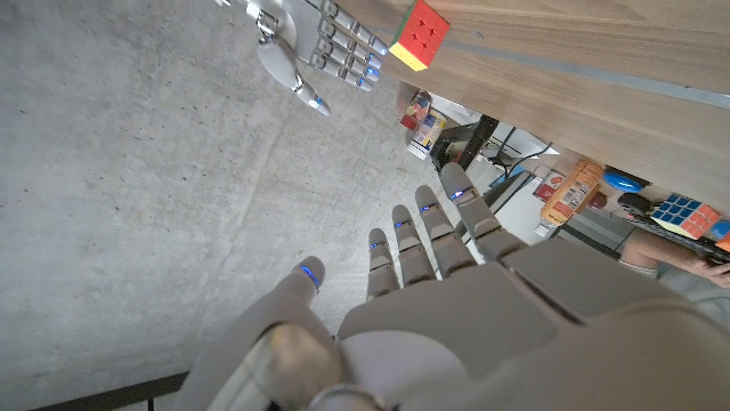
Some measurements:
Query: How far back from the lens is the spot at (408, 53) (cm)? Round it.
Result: 35 centimeters
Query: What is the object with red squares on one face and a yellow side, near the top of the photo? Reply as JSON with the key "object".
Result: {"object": "puzzle cube"}
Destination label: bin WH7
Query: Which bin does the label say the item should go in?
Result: Bin WH7
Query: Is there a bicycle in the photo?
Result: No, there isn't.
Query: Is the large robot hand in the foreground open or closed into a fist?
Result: The large robot hand is open with its fingers extended.
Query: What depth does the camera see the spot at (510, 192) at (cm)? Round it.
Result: 75 centimeters
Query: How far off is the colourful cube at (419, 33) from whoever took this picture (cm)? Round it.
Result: 34 centimeters
